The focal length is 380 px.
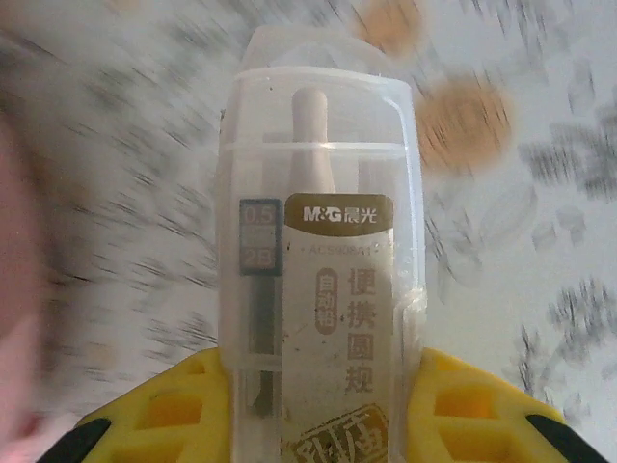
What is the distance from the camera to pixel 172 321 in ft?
0.40

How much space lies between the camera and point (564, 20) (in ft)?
0.35

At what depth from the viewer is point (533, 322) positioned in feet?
0.35

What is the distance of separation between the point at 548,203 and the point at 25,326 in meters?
0.17

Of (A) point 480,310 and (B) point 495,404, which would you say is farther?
(A) point 480,310

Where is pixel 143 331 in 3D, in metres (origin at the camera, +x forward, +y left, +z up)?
(0.124, 0.056, -0.033)

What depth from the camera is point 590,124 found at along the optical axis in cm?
10.6

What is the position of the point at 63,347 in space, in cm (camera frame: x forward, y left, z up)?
(12.8, 8.6, -4.0)

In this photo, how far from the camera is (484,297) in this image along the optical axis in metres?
0.11

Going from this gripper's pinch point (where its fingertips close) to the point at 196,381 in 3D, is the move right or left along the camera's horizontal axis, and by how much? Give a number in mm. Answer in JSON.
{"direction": "left", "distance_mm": 25}

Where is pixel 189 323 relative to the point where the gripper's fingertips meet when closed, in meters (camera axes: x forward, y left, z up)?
(0.028, 0.041, 0.006)

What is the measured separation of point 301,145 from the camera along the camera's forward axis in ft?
0.26

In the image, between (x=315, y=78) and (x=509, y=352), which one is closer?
(x=315, y=78)

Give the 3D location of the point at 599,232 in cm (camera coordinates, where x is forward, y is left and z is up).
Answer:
(10.4, -8.1, 0.0)

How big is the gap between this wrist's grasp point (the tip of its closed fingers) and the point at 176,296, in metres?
0.06

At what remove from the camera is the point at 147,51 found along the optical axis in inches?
5.04

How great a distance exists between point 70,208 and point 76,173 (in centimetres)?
1.3

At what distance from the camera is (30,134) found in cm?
13.4

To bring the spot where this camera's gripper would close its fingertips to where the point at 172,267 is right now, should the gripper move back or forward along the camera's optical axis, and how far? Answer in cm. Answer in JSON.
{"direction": "forward", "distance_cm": 3.0}

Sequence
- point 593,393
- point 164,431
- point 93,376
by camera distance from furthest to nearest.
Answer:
point 93,376 > point 593,393 > point 164,431

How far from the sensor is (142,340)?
0.406 ft

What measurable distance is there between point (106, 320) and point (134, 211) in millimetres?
38

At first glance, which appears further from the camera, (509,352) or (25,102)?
(25,102)

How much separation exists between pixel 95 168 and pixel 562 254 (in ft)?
0.49

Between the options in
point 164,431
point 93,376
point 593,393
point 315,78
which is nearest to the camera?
point 164,431

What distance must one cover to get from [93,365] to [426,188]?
0.12 meters
